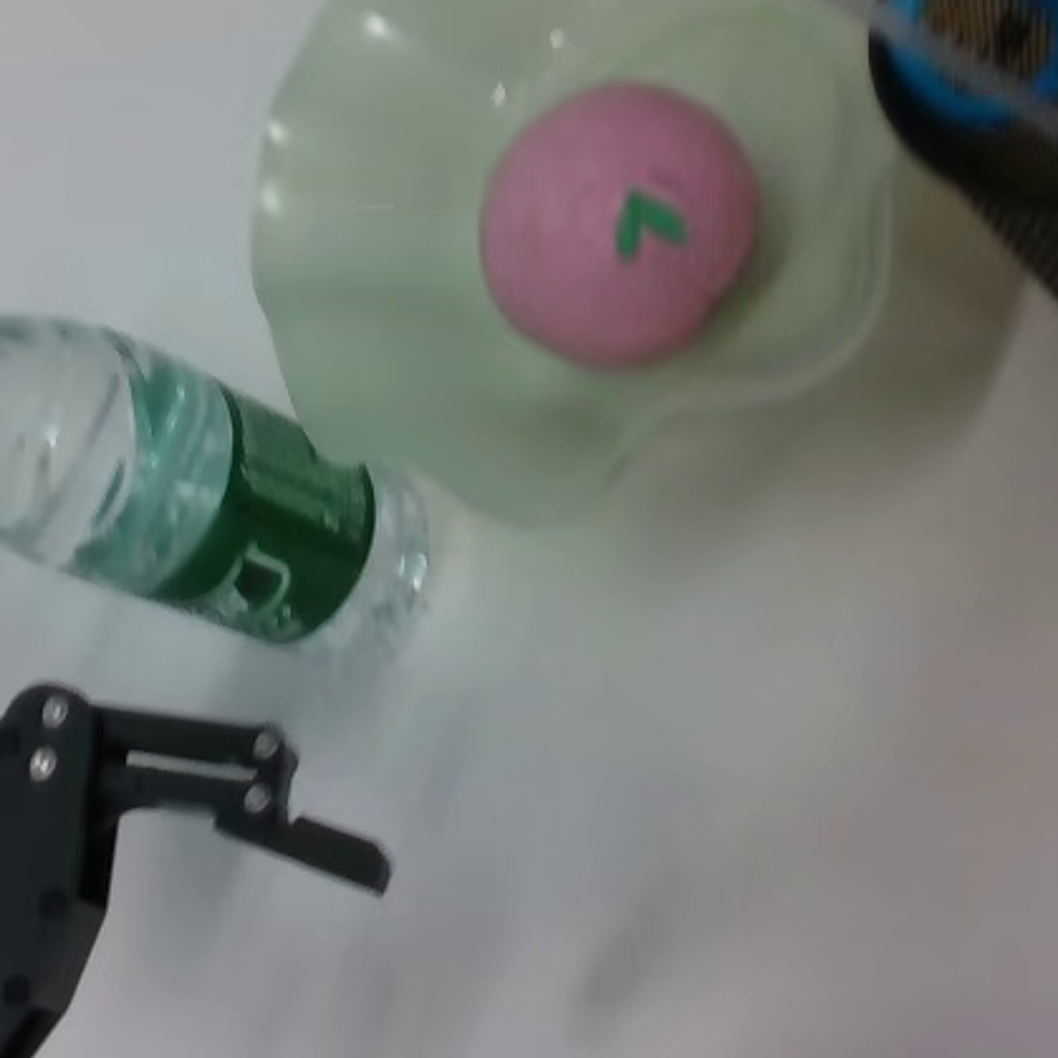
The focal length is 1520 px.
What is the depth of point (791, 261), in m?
0.374
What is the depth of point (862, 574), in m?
0.338
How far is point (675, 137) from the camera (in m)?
0.353
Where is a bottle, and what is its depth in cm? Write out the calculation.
Location: (102, 458)
Edges: (68, 570), (146, 346)
Span in pixels = √((146 - 68)² + (570 - 346)²) = 237 px
True span ≈ 5.7 cm
Distance from the camera = focal length · true span / span in pixels = 1520 · 5.7 / 237 = 36.6 cm
